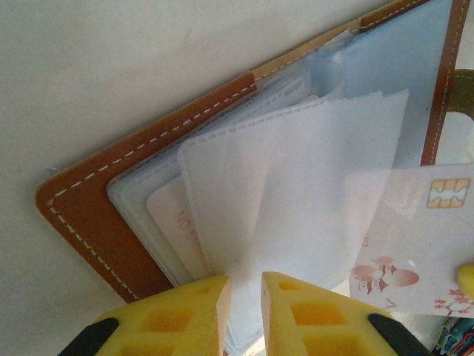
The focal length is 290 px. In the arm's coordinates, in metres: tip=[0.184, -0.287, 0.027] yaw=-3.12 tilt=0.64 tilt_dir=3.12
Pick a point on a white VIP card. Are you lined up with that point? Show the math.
White VIP card: at (168, 207)
Spot straight below the gripper: (236, 280)
Gap right in the image ≈ -0.019 m
Gap up in the image ≈ 0.035 m
Image right, in the arm's axes = (cos(yaw), sin(yaw)) = (cos(-3.12), sin(-3.12)) = (-1.000, -0.022)
Image up, in the arm's axes = (-sin(yaw), cos(yaw)) = (0.022, -1.000)
Move = gap right × image right + gap up × image up = -0.019 × (-1.000, -0.022) + 0.035 × (0.022, -1.000) = (0.020, -0.035) m
Goal = tip + move = (0.184, -0.287) + (0.020, -0.035) = (0.204, -0.322) m
Distance to move = √(0.020² + (-0.035)²) = 0.040 m
Lined up (within 0.02 m)? 0.040 ≥ 0.02, so no
